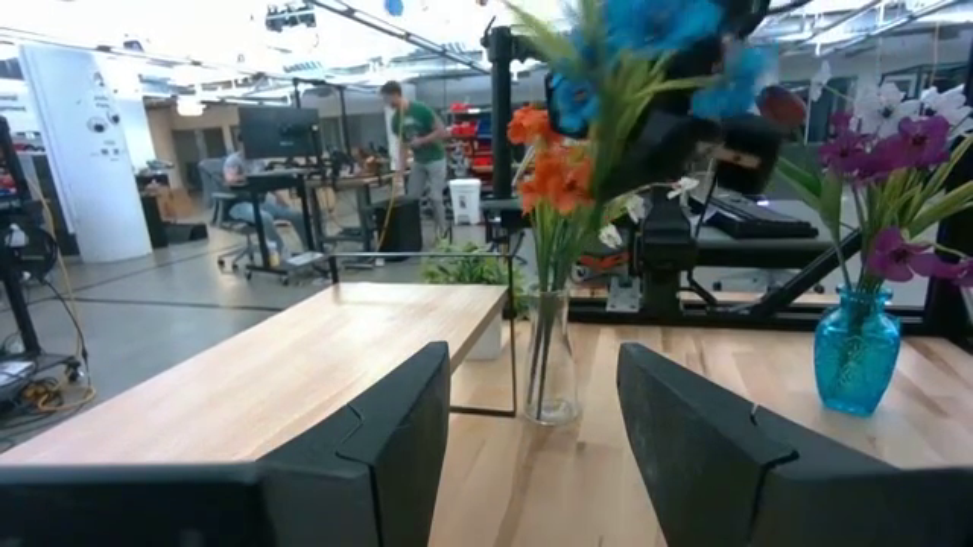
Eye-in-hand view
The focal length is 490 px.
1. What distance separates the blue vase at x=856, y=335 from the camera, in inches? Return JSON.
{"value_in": 19.2}
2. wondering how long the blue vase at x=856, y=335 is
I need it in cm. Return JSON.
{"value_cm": 13.2}
